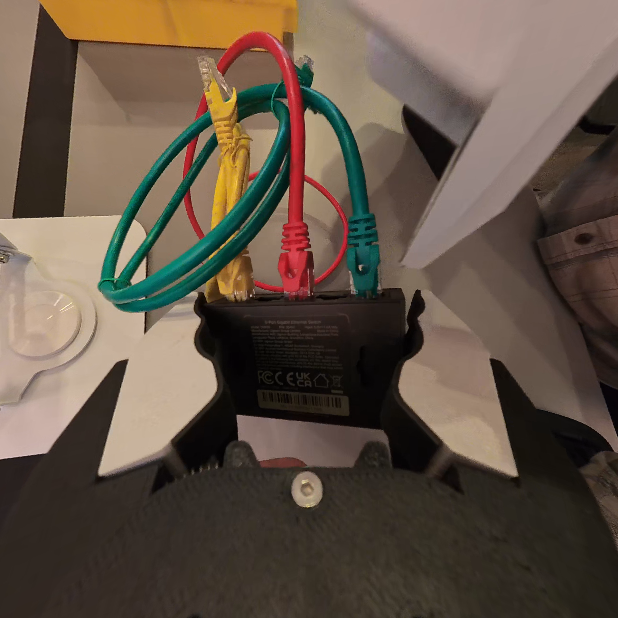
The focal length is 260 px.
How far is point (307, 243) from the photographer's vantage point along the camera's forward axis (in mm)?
103

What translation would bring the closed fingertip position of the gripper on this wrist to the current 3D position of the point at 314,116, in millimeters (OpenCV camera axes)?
(7, -241, 195)

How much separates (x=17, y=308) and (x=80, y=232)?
0.090 m

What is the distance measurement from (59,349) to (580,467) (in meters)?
0.510

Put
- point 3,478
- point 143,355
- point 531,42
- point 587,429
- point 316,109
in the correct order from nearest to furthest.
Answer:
point 531,42 → point 143,355 → point 316,109 → point 3,478 → point 587,429

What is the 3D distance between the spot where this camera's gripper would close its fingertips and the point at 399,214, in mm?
235

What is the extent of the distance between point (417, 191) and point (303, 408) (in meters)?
0.325

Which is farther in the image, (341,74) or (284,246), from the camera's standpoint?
(341,74)

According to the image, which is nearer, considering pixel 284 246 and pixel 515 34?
pixel 515 34

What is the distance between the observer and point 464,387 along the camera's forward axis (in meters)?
0.073

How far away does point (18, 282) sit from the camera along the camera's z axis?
0.814 feet

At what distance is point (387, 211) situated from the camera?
0.319 m

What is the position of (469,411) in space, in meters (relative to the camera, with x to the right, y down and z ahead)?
(0.042, 0.027, 0.067)

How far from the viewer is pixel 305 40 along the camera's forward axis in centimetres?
36.3

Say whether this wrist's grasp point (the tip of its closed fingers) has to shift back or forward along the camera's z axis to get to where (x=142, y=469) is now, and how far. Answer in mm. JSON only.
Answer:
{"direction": "back", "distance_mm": 87}

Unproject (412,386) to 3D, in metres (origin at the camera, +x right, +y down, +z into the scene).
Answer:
(0.029, 0.022, 0.073)

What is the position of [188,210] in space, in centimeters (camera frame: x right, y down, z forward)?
(-11.4, -9.3, 24.6)

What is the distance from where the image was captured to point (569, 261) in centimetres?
29.8

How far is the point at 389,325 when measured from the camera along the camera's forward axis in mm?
91

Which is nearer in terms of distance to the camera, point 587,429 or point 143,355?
point 143,355

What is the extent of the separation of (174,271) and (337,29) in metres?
0.488

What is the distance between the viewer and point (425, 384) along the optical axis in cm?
7.4

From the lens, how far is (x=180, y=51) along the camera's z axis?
33.6 cm

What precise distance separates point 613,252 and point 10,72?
69.5cm

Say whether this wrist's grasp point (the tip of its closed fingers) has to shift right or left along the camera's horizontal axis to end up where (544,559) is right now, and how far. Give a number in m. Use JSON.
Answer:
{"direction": "right", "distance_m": 0.040}

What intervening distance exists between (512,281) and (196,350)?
371mm

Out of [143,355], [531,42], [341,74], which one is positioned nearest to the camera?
[531,42]
